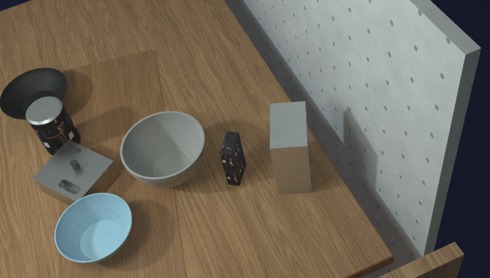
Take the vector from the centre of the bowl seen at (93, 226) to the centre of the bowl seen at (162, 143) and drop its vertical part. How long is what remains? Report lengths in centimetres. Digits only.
18.9
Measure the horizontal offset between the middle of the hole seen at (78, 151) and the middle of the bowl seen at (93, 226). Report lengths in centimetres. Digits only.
18.9
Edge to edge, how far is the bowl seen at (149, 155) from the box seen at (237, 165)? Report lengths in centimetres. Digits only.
3.8
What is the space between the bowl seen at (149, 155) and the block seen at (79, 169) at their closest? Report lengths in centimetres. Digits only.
3.3
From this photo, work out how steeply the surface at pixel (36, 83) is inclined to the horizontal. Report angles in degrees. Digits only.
39
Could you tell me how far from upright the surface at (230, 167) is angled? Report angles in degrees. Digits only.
0
